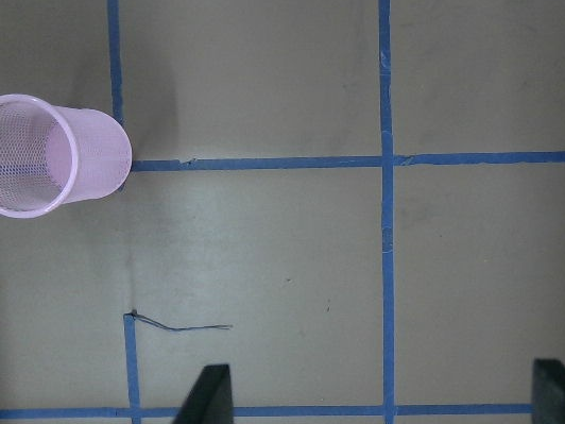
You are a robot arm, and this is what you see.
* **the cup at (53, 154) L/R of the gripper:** left
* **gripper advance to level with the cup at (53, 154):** 0.300 m
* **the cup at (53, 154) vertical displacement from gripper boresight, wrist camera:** up by 0.062 m
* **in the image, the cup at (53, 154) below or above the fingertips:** above
